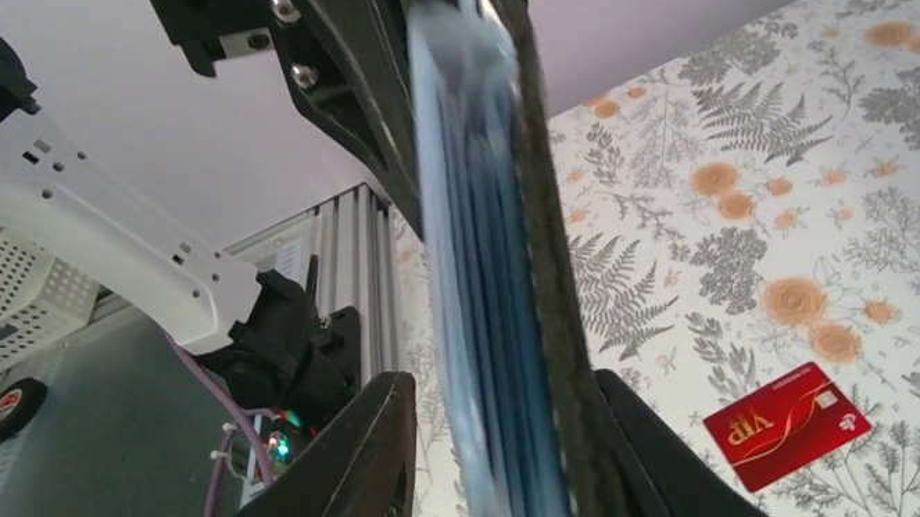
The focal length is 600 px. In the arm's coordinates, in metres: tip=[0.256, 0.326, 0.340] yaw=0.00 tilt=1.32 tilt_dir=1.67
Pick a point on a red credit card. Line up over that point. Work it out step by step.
Red credit card: pixel (793, 420)
Going straight down, the gripper lands: below the picture
Offset right in the picture ≈ 0.067 m
Offset up in the picture ≈ 0.144 m
Picture right, in the arm's axes = (cos(yaw), sin(yaw)) = (cos(0.00), sin(0.00)) = (1.000, 0.000)
Picture up, in the arm's axes = (-sin(yaw), cos(yaw)) = (0.000, 1.000)
Move = offset right × picture right + offset up × picture up = 0.067 × (1.000, 0.000) + 0.144 × (0.000, 1.000) = (0.067, 0.144) m
New position = tip + move = (0.256, 0.326) + (0.067, 0.144) = (0.323, 0.470) m
Distance to move = √(0.067² + 0.144²) = 0.159 m
Lined up already (within 0.02 m)? 0.159 ≥ 0.02, so no
